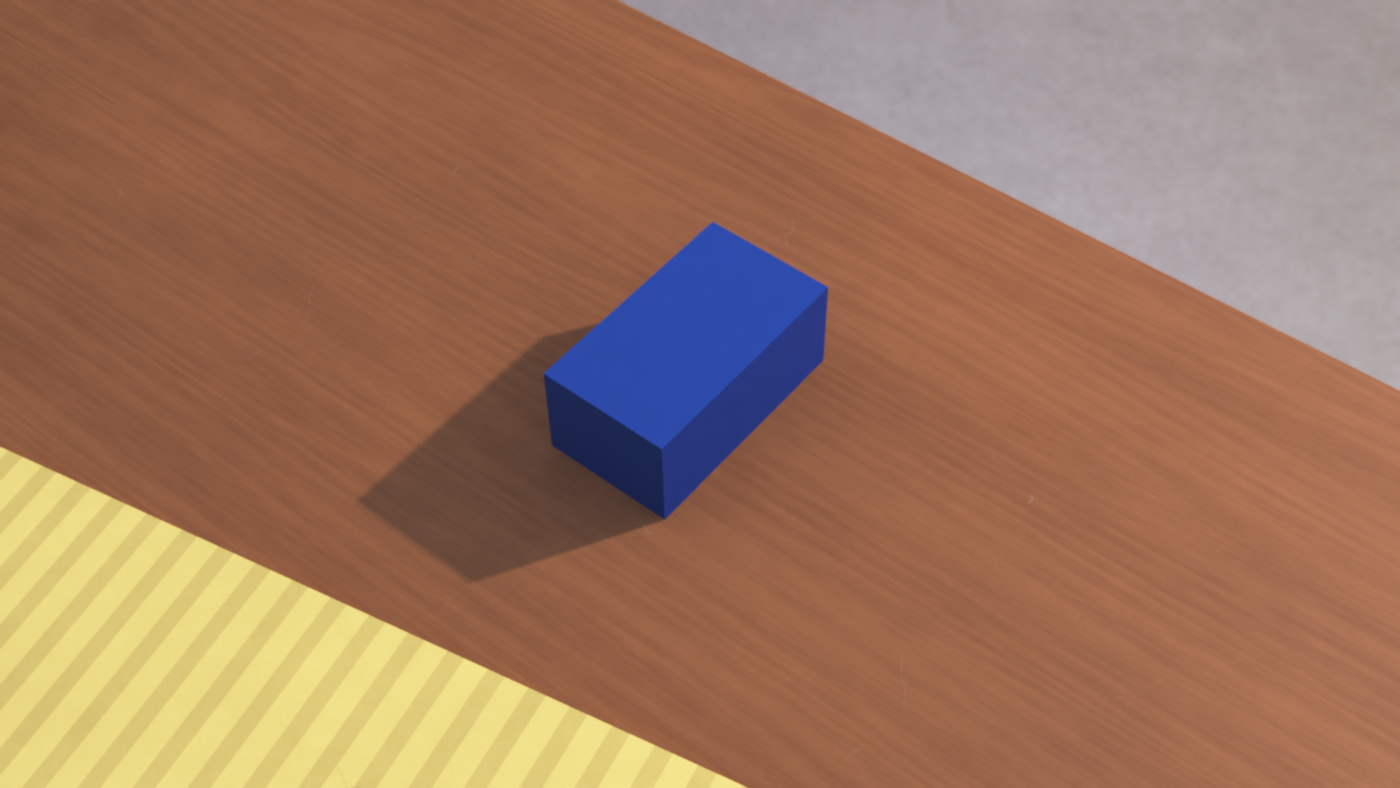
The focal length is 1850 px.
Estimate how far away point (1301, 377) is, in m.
0.43
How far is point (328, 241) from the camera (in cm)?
45.7
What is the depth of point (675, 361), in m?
0.40
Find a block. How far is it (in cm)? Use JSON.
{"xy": [686, 368], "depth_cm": 39.7}
